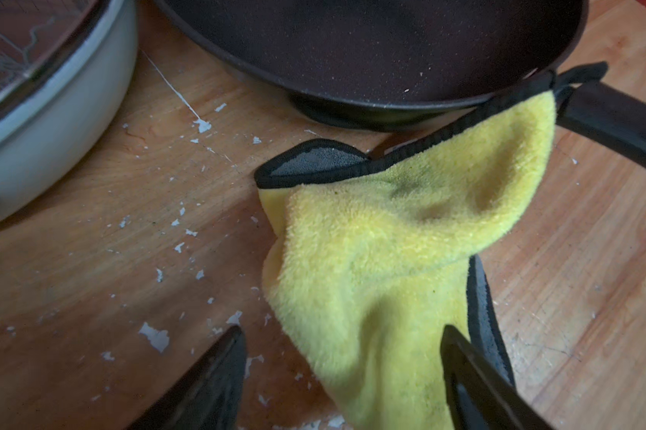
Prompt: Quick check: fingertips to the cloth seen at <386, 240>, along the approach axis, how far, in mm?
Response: 33

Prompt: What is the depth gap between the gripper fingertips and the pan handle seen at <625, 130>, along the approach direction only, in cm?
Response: 6.0

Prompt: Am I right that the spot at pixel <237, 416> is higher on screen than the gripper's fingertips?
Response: no

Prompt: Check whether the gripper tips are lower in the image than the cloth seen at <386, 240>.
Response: yes

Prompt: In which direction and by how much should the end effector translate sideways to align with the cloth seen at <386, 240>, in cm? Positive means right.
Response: 2.1

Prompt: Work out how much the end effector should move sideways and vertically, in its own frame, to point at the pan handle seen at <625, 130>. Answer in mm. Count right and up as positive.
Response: 136, 57

